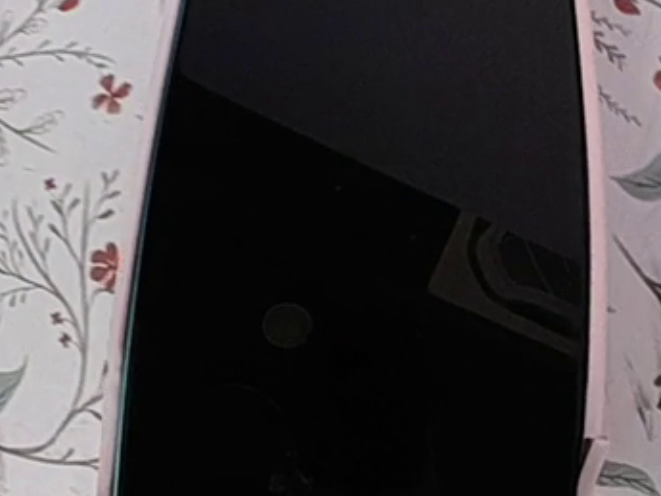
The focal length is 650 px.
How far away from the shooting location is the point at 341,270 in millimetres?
97

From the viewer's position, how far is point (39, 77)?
0.184 meters

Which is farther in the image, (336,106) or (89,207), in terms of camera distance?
(89,207)

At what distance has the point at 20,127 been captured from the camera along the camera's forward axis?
0.183 metres

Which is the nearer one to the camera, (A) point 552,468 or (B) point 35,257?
(A) point 552,468

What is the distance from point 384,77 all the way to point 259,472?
64mm

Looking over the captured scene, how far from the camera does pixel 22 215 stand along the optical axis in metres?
0.179

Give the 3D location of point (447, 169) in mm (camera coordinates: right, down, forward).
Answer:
(18, -12, 99)

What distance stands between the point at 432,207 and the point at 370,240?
0.035ft

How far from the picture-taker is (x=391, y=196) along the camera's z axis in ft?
0.324

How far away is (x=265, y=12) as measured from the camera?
0.106m

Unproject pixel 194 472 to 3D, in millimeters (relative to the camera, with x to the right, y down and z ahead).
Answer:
(-20, 33, 91)

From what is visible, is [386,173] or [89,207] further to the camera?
[89,207]

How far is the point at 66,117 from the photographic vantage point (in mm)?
180

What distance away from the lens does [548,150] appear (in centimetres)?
9.8

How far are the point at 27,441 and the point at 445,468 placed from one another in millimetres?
134

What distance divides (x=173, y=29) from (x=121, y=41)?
8.5 centimetres

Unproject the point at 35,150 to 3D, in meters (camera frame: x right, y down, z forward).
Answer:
(-0.088, -0.029, 0.181)

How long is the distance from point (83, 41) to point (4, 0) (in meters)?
0.041

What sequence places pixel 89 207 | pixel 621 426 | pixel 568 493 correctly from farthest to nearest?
pixel 89 207, pixel 621 426, pixel 568 493

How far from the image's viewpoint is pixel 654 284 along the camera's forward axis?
0.148 m

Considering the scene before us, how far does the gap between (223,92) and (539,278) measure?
0.190 feet

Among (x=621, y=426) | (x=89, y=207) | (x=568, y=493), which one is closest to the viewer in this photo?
(x=568, y=493)
